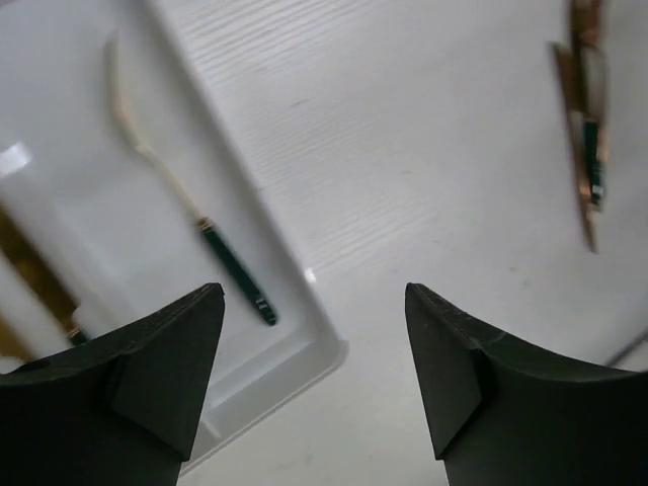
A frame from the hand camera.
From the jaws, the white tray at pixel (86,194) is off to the left as seen in the photo.
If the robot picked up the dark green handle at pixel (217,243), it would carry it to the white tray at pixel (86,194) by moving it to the left in the frame.
